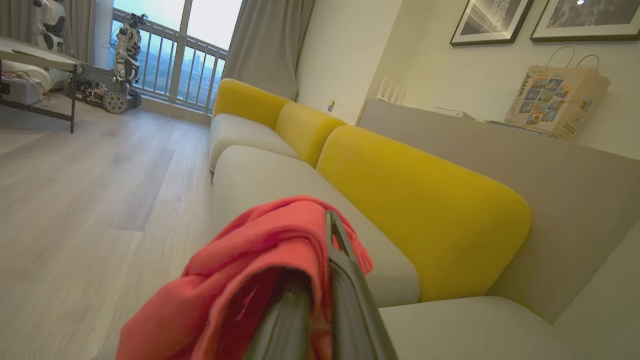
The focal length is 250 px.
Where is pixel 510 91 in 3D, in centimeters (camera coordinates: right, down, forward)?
(97.9, -45.7, 125.3)

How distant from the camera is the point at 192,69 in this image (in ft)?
10.386

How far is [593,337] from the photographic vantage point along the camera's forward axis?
64.2 cm

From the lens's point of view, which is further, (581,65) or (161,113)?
(161,113)

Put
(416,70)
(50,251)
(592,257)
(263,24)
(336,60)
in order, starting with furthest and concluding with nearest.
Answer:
(263,24)
(336,60)
(416,70)
(50,251)
(592,257)

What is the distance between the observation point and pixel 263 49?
3048mm

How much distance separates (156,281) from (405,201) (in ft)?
2.956

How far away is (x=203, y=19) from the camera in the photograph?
298.6 centimetres

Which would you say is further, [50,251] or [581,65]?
[581,65]

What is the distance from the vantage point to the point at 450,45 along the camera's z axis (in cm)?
162.3

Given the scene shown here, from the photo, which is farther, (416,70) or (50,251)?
(416,70)

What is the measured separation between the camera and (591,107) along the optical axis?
891 mm

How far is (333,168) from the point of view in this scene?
4.698 feet

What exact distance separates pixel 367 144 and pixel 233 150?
71.3cm

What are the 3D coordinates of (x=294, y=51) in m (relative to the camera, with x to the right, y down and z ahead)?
(-0.322, -1.662, 3.204)

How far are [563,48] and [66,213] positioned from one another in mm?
2239

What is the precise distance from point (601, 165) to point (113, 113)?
10.935ft

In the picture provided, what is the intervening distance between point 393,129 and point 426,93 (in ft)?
1.617

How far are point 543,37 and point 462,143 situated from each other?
69.0cm

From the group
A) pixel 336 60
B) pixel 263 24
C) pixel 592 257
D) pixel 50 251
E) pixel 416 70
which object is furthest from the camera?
pixel 263 24

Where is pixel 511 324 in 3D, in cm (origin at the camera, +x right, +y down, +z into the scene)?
(49.1, 36.9, 62.1)

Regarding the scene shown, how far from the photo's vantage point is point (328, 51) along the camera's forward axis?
8.416 ft

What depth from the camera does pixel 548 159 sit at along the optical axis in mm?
799
